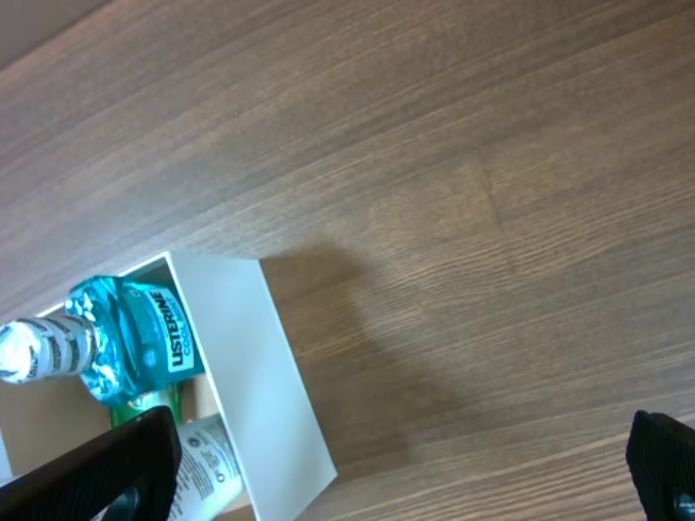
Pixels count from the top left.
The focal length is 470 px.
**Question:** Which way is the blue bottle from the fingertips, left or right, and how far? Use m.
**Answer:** 0.17 m to the left

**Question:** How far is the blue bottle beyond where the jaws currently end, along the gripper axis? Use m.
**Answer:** 0.14 m

